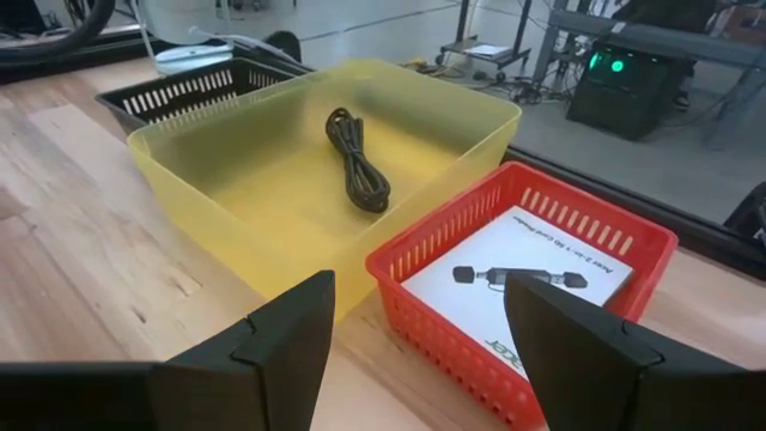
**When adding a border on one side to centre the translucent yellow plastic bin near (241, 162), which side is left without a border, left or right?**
right

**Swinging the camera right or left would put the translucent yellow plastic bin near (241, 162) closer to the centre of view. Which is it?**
left

